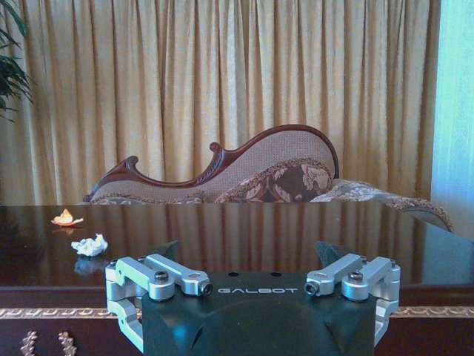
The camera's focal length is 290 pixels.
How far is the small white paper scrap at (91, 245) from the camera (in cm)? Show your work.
Actual size ≈ 4.1 cm
Edge pixels: (77, 251), (105, 241)
Apparent size = sqrt((105 - 77)^2 + (251 - 241)^2) = 30 px
Distance = focal length * actual size / apparent size = 290 * 4.1 / 30 = 39.6 cm
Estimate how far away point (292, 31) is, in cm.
235.7
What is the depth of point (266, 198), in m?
1.631
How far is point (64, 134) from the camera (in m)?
2.449
